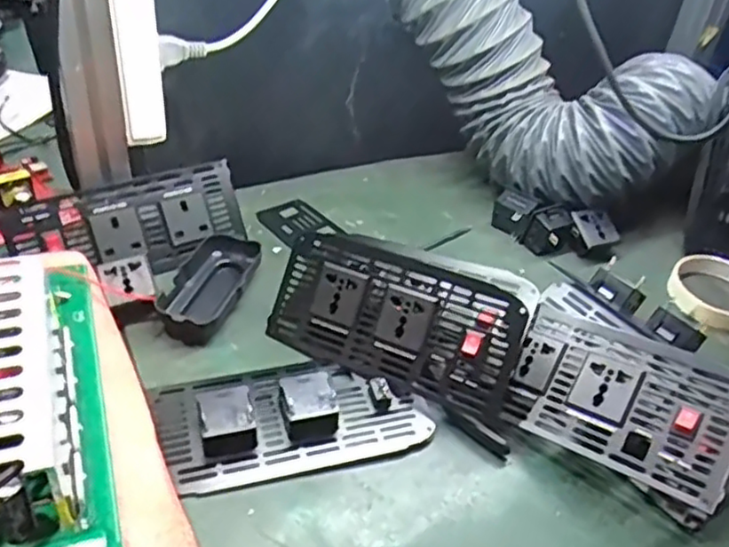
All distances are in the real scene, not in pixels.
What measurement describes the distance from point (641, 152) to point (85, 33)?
471mm

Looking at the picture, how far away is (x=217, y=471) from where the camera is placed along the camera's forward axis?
0.43m

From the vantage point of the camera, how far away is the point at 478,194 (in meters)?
0.70

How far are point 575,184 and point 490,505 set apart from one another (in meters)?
0.33

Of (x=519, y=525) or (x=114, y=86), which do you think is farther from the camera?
(x=114, y=86)

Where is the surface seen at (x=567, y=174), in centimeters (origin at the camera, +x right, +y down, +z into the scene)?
(18.8, -9.2, 62.9)

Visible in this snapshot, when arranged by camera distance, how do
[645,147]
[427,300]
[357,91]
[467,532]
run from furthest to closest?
[357,91] > [645,147] > [427,300] > [467,532]

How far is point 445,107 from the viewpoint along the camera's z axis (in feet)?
2.30

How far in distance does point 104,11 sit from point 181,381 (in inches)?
10.69

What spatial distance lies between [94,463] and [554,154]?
0.47 metres

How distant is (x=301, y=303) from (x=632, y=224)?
1.179ft

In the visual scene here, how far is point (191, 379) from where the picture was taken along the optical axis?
1.603ft

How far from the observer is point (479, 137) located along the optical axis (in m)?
0.68

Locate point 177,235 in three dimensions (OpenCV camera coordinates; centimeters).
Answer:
(-16.1, -3.2, 58.3)

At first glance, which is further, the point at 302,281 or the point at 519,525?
the point at 302,281

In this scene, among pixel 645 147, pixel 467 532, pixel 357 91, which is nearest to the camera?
pixel 467 532

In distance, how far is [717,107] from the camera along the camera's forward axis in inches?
25.69

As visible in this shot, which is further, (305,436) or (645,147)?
(645,147)

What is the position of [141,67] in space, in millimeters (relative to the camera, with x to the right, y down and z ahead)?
(-170, -157, 517)

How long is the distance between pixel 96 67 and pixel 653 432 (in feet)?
1.54

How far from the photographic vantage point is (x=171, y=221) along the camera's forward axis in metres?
0.58

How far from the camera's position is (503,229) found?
0.67m

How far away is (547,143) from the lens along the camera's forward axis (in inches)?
25.20
